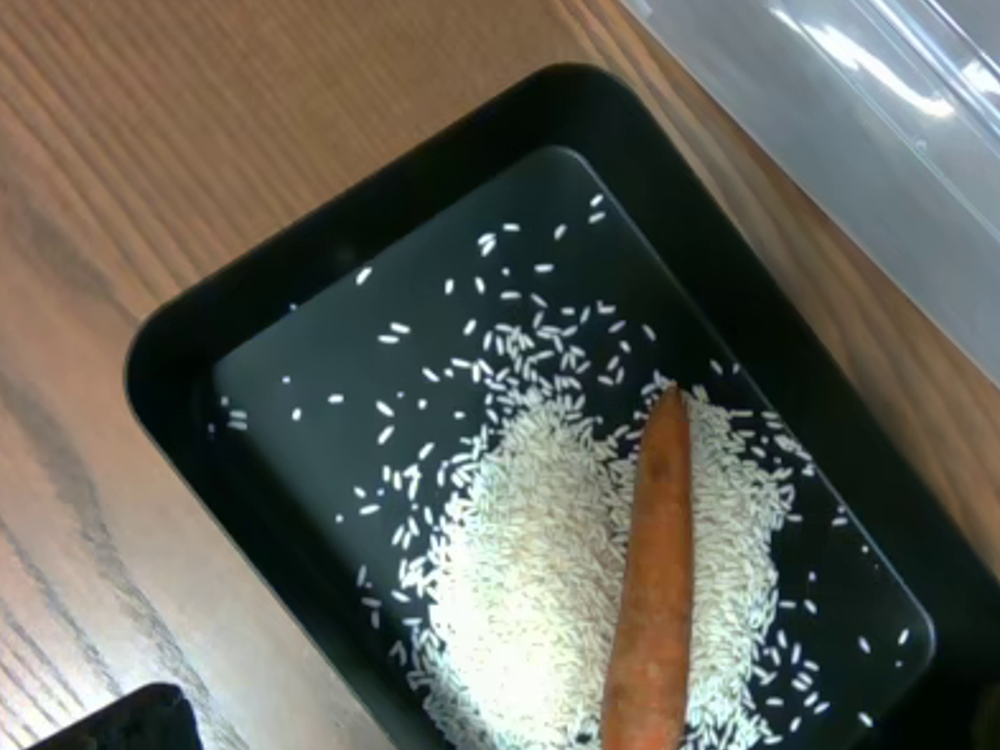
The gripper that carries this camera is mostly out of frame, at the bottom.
How far from the camera would you say the carrot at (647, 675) is?
26.3 centimetres
What left/right and up/down correction puts the black tray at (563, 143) dead ahead of the jaws?
0.7 centimetres left and 3.4 centimetres up
How far should the hand move laterally to line up with the carrot?
2.1 centimetres right
Would a 10 centimetres advance of the TCP along its approach vector fall short of the black tray? (yes/no)
Yes
